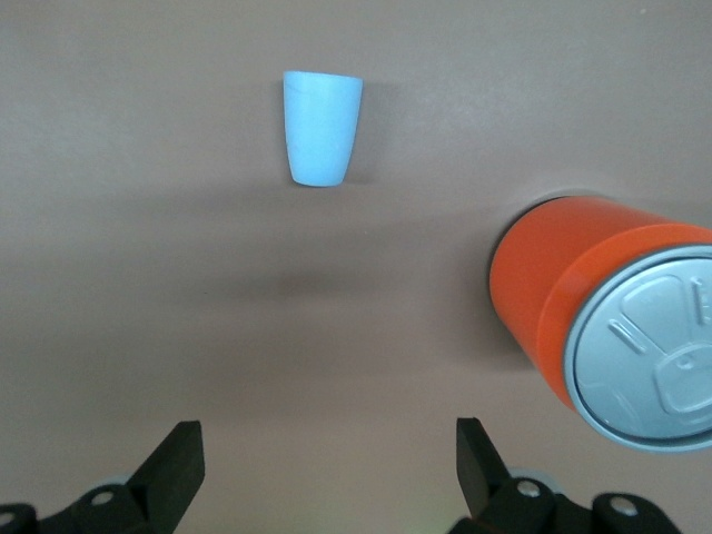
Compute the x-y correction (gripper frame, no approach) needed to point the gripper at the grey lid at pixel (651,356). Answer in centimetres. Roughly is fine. right: 22 cm, down: 2 cm
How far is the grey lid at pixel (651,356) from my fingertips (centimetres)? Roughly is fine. about 27 cm
